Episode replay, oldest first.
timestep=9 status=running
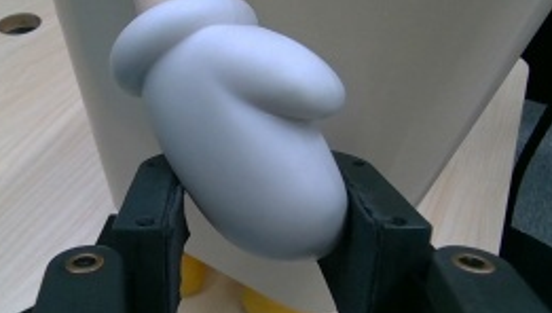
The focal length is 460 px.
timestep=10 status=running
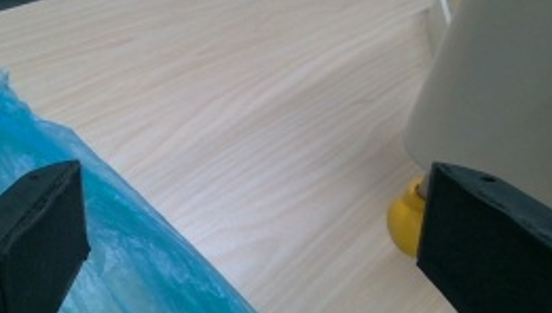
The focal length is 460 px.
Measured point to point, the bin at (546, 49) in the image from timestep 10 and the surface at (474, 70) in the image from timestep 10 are 30mm apart.
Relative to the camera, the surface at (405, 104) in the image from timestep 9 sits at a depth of 125mm.
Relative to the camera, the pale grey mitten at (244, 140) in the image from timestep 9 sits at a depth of 84mm.
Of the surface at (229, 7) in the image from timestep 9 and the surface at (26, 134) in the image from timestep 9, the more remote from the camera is the surface at (26, 134) in the image from timestep 9.
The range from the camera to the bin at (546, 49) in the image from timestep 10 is 189mm.
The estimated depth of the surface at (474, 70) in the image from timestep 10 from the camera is 215mm.
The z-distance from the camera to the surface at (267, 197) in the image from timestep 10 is 322mm.
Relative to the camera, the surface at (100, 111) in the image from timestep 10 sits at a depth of 353mm.
